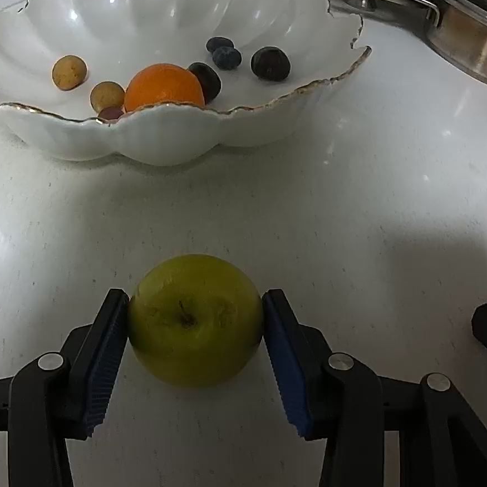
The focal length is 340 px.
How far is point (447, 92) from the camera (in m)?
0.278
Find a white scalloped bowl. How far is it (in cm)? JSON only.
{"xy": [157, 14], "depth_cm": 29.9}
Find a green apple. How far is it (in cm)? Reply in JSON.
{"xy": [193, 313], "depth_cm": 10.2}
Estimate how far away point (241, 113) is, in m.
0.134
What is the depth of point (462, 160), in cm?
21.1
